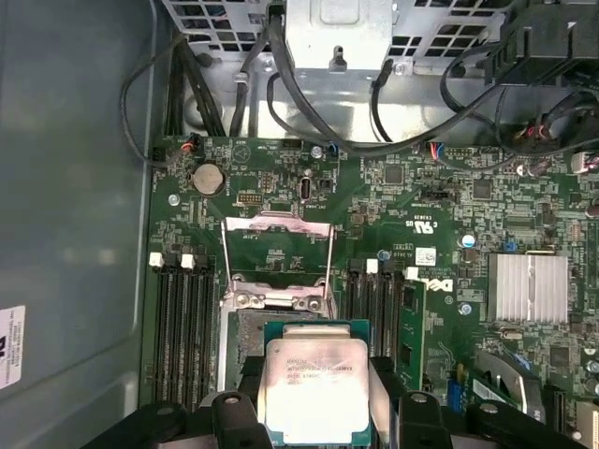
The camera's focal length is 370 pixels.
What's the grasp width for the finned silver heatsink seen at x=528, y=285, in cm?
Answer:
4.6 centimeters
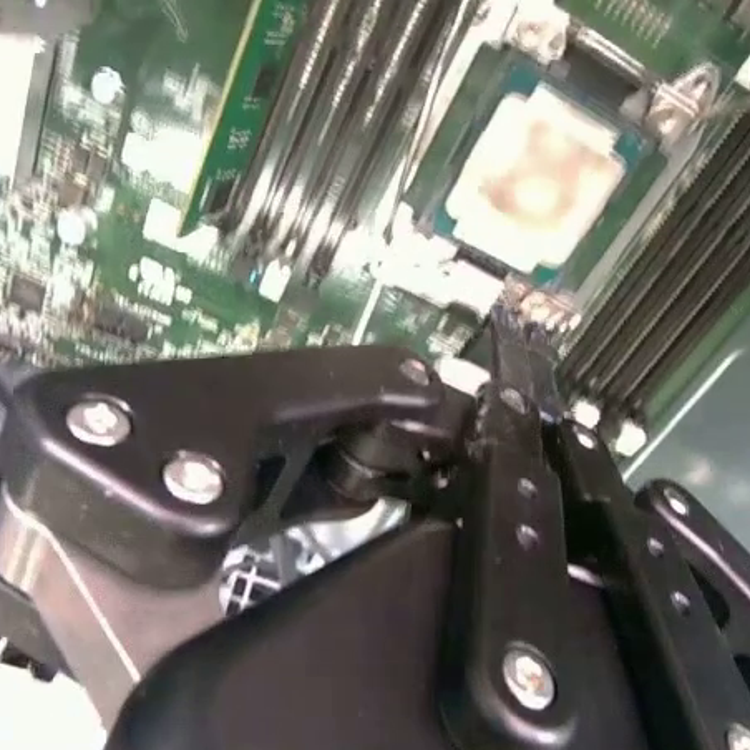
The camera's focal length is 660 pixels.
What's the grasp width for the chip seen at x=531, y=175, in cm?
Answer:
4.3 centimeters
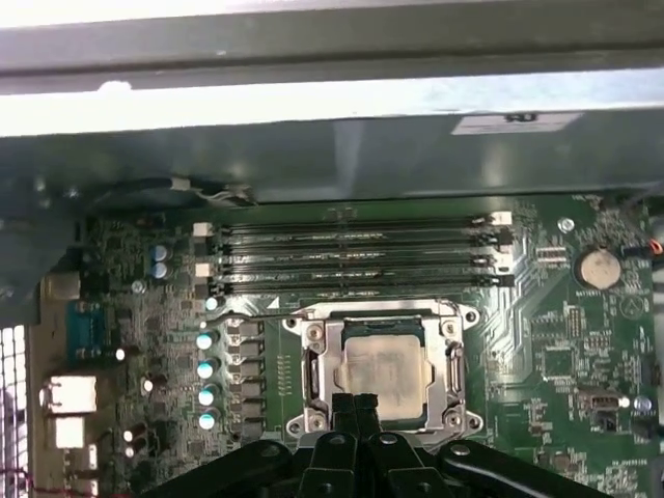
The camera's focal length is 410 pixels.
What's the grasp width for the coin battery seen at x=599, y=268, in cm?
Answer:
2.2 centimeters
